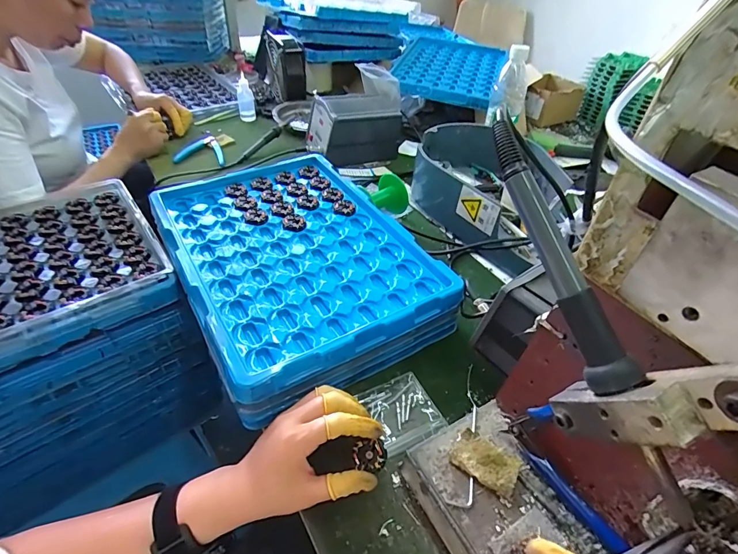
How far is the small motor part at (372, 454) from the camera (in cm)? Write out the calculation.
Opposite edges: (352, 456), (387, 456)
True size ≈ 3.0 cm
Apparent size = 387 - 352 = 35 px
Focal length ≈ 400 px
Depth = focal length · true size / apparent size = 400 · 3.0 / 35 = 34.3 cm
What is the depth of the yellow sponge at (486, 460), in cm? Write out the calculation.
Opposite edges: (452, 444), (516, 481)
True size ≈ 6.0 cm
Apparent size = √((516 - 452)² + (481 - 444)²) = 74 px
Depth = focal length · true size / apparent size = 400 · 6.0 / 74 = 32.4 cm
